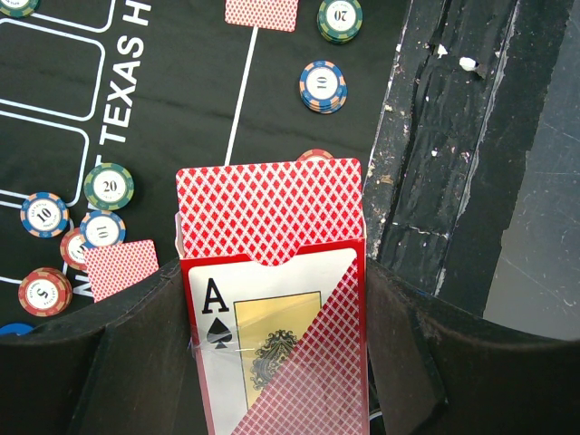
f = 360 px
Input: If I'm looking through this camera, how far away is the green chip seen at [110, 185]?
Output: About 30.0 cm
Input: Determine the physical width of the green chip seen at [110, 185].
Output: About 4.0 cm
